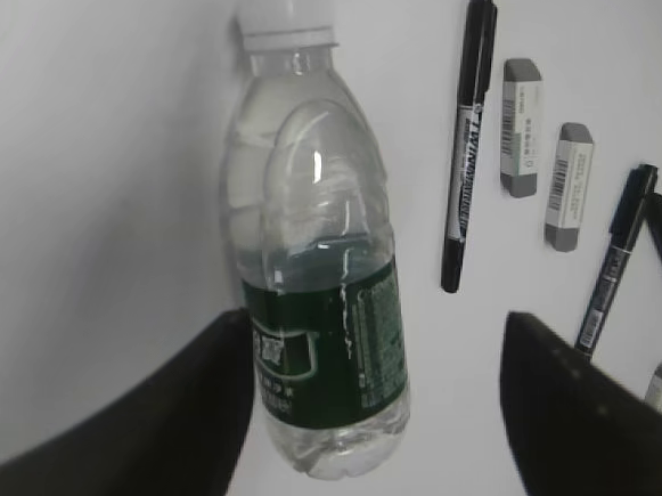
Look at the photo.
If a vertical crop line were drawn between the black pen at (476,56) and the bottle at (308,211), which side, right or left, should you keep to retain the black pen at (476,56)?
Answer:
right
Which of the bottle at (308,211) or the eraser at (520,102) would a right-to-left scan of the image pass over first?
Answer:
the eraser
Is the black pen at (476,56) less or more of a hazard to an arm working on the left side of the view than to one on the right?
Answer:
less
